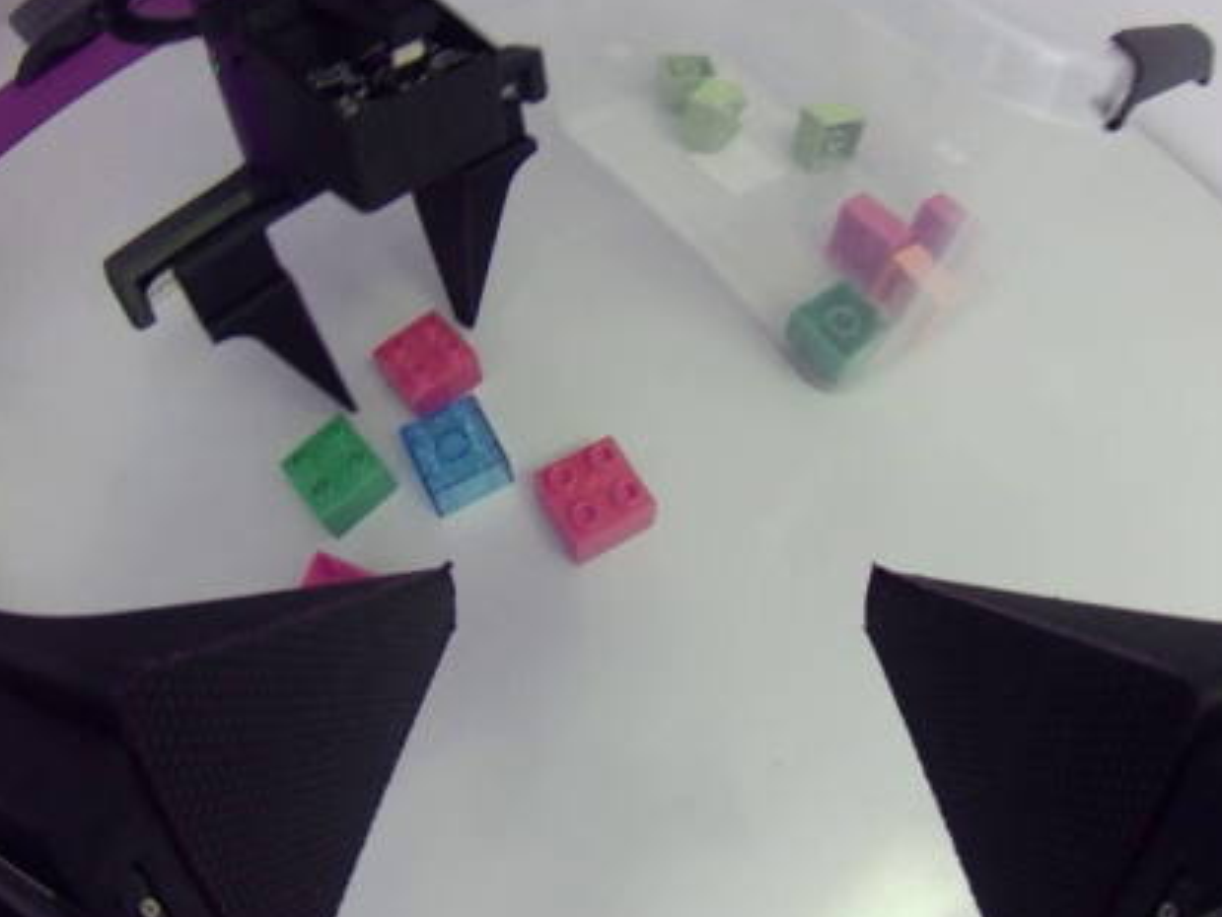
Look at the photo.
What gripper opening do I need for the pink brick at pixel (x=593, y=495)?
3.1 centimeters
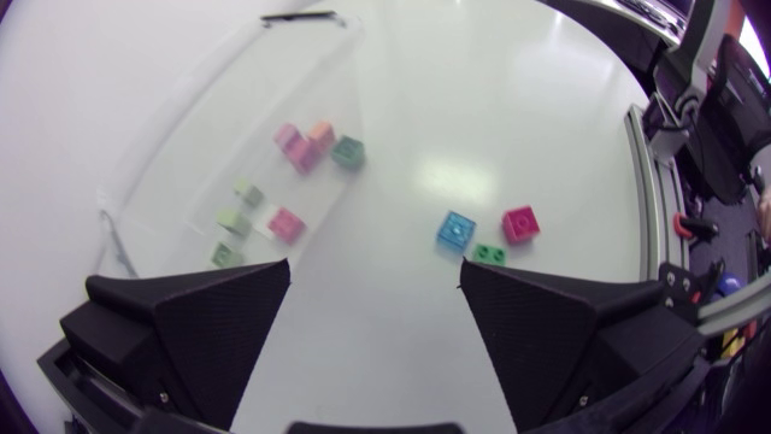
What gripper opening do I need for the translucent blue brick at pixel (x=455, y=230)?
3.1 centimeters
